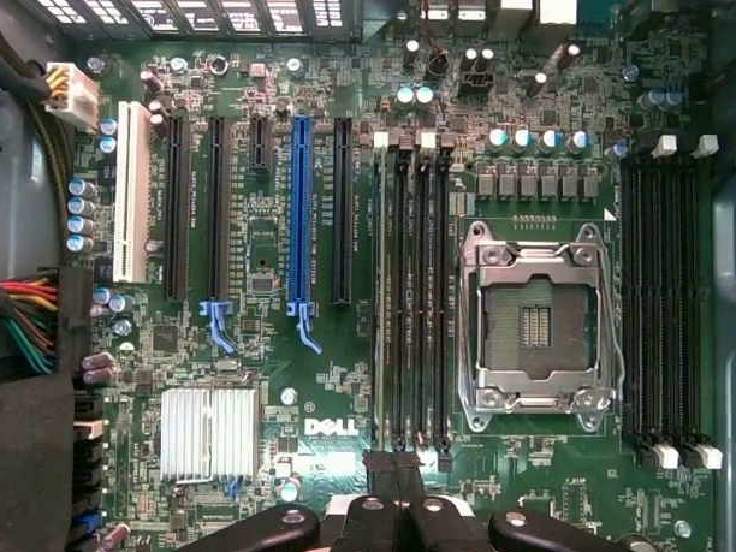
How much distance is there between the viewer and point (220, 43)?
24.4cm

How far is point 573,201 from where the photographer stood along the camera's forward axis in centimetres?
23.9

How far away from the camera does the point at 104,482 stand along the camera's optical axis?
0.232m

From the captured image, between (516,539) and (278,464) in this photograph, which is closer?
(516,539)

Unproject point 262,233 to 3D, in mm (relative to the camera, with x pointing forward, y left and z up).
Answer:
(239, 53, 21)

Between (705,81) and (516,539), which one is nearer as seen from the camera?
(516,539)

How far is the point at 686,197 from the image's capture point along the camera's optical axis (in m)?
0.236

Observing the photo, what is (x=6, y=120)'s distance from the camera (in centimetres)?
19.8

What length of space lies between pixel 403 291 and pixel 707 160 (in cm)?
16.5

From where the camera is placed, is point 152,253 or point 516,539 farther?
point 152,253

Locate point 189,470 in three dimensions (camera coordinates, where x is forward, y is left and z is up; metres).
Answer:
(0.223, 0.085, -0.093)

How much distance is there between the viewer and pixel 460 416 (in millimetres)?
234

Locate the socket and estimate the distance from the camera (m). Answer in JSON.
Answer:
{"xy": [539, 314], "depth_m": 0.234}

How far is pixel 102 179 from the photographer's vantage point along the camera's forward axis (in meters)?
0.234

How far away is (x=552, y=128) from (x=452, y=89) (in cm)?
5.5

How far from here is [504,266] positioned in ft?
0.767

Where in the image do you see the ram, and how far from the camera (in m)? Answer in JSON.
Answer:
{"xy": [381, 292], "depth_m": 0.234}

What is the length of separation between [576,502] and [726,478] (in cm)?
7.3

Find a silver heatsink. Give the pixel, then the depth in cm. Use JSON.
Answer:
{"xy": [208, 431], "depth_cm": 22.4}

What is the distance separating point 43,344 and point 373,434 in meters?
0.156
